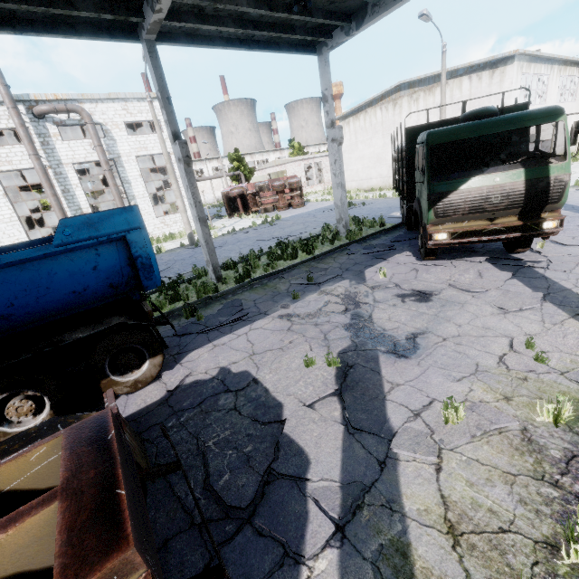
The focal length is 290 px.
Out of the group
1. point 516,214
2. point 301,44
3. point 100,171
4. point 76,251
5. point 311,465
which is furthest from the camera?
point 100,171

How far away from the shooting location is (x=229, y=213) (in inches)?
1209

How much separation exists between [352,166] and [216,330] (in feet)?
102

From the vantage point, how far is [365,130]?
29984mm

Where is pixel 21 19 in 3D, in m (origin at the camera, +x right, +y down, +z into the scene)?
(-6.70, -6.74, 7.23)

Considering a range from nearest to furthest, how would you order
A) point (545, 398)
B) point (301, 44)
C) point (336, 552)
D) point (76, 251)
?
point (336, 552), point (545, 398), point (76, 251), point (301, 44)

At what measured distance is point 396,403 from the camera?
4.18 m

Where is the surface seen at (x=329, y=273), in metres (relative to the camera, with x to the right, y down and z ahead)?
(1.35, -0.53, 9.73)

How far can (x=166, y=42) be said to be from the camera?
9.06 meters

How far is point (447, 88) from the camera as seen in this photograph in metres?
23.0

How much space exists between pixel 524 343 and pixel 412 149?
7034 millimetres

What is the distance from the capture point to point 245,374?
545 cm

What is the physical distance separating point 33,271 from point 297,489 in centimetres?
480

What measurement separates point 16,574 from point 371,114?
3464 centimetres

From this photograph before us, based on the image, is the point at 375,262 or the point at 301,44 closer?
the point at 375,262

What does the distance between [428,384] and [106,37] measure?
469 inches

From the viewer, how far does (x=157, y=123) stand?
672 inches

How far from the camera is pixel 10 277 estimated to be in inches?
166

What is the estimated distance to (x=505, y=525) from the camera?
2.66 m

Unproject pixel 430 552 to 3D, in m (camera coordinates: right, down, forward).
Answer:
(1.25, 2.34, 2.58)

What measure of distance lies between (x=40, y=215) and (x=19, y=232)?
60.1ft

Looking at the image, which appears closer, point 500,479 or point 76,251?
point 500,479
